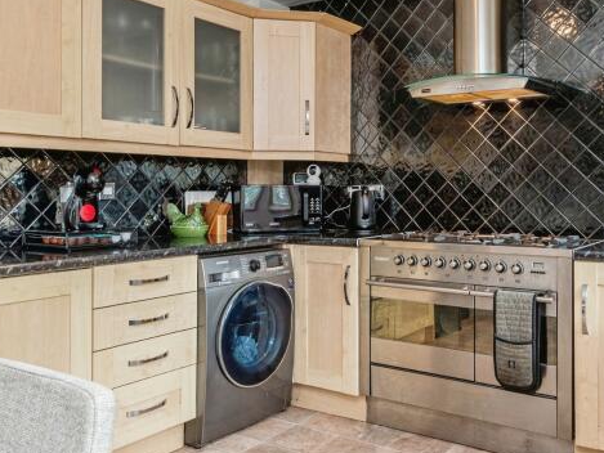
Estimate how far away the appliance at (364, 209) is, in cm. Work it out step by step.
Edge pixels: (363, 185), (363, 233)
True size ≈ 26.5 cm
Size in the image = 233 - 185 = 48 px
Focal length ≈ 590 px
Distance = focal length * true size / size in the image = 590 * 26.5 / 48 = 325.7 cm
